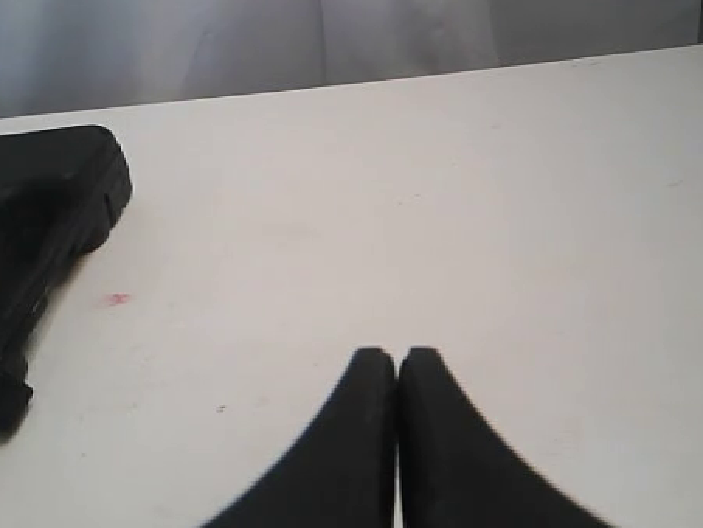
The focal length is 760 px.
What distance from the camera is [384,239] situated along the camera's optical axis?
47.7 centimetres

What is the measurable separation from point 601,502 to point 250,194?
332 millimetres

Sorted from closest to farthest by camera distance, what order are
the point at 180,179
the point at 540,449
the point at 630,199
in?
the point at 540,449 → the point at 630,199 → the point at 180,179

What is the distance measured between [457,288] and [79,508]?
21.6cm

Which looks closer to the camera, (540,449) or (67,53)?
(540,449)

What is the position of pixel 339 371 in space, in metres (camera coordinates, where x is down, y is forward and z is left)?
(0.054, 0.387, 0.006)

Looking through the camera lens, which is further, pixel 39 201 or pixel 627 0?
pixel 627 0

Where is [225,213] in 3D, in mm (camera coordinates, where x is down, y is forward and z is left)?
(-35, 533, 87)

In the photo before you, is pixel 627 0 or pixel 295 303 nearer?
pixel 295 303

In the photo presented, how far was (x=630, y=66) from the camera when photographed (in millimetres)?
637

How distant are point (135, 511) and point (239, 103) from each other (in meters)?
0.432

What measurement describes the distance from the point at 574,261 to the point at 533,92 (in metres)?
0.237

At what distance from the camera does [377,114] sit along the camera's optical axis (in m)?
0.631

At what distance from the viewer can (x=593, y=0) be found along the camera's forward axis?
75.6cm

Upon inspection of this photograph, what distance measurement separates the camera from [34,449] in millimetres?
376

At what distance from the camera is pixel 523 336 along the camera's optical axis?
0.388 m

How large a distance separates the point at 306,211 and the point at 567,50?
0.411 m

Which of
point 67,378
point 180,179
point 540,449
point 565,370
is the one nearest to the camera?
point 540,449

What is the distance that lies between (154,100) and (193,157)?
261mm

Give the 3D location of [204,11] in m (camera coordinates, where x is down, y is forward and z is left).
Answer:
(-0.258, 0.784, 0.151)

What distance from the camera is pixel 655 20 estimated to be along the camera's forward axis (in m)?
0.766

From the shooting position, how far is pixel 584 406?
0.345 m

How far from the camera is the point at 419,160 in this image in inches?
21.82
